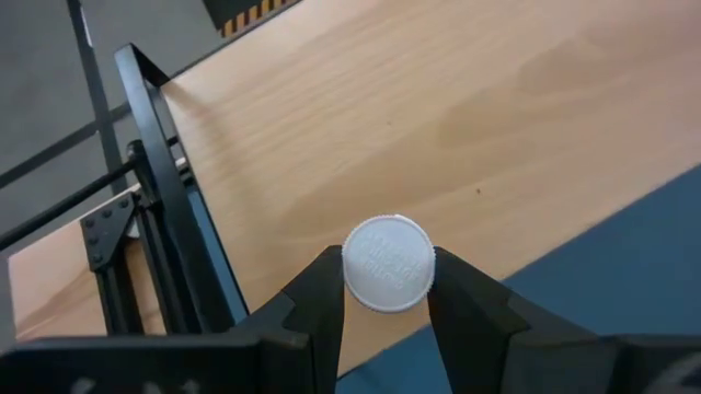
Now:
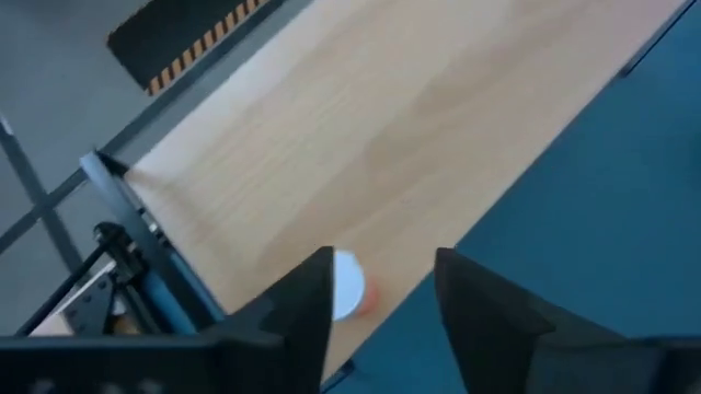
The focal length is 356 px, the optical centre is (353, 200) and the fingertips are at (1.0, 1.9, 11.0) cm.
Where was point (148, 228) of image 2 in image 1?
[174, 161]
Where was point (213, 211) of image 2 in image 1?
[245, 148]
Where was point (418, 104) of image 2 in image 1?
[522, 79]
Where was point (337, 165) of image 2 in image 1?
[406, 129]
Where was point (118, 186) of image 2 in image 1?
[148, 94]
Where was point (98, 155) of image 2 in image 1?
[133, 52]
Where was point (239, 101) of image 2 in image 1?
[304, 30]
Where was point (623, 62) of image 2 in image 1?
out of view
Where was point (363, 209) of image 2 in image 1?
[426, 189]
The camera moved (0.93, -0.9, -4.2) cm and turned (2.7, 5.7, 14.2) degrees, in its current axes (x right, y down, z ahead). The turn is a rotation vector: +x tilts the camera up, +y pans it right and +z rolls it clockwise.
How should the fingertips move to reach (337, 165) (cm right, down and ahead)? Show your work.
In image 1: (406, 129)
Lens distortion: small
Corrected for the turn = (406, 129) rotated by (-2.7, -5.7, -14.2) degrees = (354, 140)
Disparity in y = 140 - 165 = -25 px
Pixels from centre = 140 - 200 = -60 px
Depth = (focal length × move down - pixels from centre × move ahead) / disparity = (356 × (-0.9) - (-60) × (-4.2)) / (-25) = (-320.4 - 252) / (-25) = -572.4 / (-25) = 22.9 cm
Right of the camera = (x - centre x) × depth / focal length = (337 - 353) × 22.9 / 356 = -1.0 cm
Down from the camera = (y - centre y) × depth / focal length = (165 - 200) × 22.9 / 356 = -2.3 cm
From the fingertips = (right, down, depth) - fingertips = (-1.0, -2.3, 22.9) - (1.0, 1.9, 11.0) = (-2.0, -4.2, 11.9) cm
Between the fingers? no
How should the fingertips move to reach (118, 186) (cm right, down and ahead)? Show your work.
In image 1: (148, 94)
Lens distortion: small
Corrected for the turn = (148, 94) rotated by (-2.7, -5.7, -14.2) degrees = (81, 166)
Disparity in x = 81 - 118 = -37 px
Pixels from centre = 81 - 353 = -272 px
Depth = (focal length × move right - pixels from centre × move ahead) / disparity = (356 × 0.93 - (-272) × (-4.2)) / (-37) = (331.08 - 1142.4) / (-37) = -811.32 / (-37) = 21.9 cm
Right of the camera = (x - centre x) × depth / focal length = (118 - 353) × 21.9 / 356 = -14.5 cm
Down from the camera = (y - centre y) × depth / focal length = (186 - 200) × 21.9 / 356 = -0.9 cm
From the fingertips = (right, down, depth) - fingertips = (-14.5, -0.9, 21.9) - (1.0, 1.9, 11.0) = (-15.5, -2.8, 10.9) cm
Between the fingers? no
